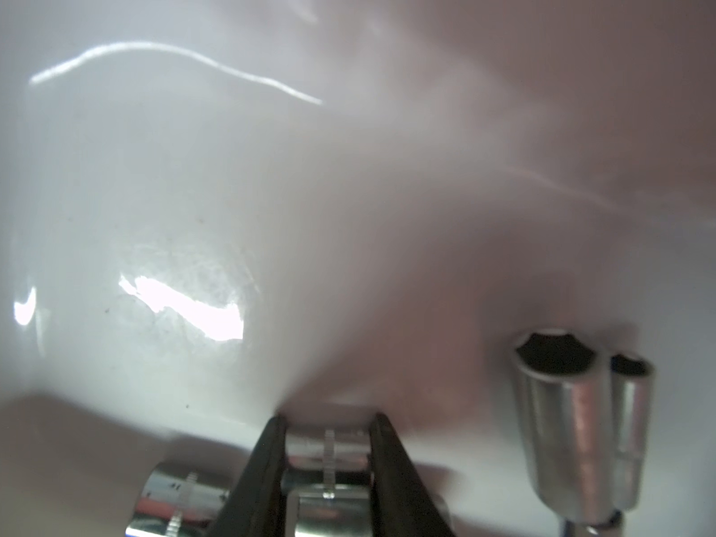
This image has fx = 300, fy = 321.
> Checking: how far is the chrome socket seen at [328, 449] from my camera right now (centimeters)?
8.6
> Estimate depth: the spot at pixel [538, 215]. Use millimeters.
78
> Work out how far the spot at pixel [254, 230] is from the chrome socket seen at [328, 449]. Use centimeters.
6.1
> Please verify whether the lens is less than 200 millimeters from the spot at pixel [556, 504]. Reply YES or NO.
YES.
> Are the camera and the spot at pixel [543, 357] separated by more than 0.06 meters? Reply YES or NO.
YES.
